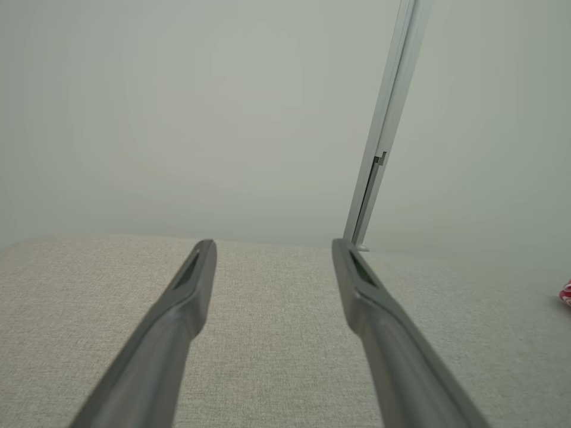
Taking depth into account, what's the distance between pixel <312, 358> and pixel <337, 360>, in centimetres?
They're about 2.3 cm apart.
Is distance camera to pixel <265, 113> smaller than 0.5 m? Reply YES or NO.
NO
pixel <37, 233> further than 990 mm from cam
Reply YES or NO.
NO
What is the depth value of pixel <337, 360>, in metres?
0.270 m.
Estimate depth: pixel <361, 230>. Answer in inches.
The depth is 32.1 in.
